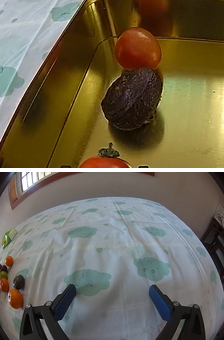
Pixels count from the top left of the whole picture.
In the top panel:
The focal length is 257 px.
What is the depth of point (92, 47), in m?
0.20
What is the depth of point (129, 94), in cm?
14.4
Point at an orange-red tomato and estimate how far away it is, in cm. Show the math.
Location: (138, 48)
Edge pixels: (114, 49), (160, 47)
Size in pixels = sqrt((160 - 114)**2 + (49 - 47)**2) = 46 px
True size ~ 3.2 cm
Depth = focal length * true size / size in pixels = 257 * 3.2 / 46 = 17.9 cm
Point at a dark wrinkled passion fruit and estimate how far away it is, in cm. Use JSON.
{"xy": [132, 99], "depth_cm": 14.4}
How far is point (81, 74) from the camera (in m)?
0.19
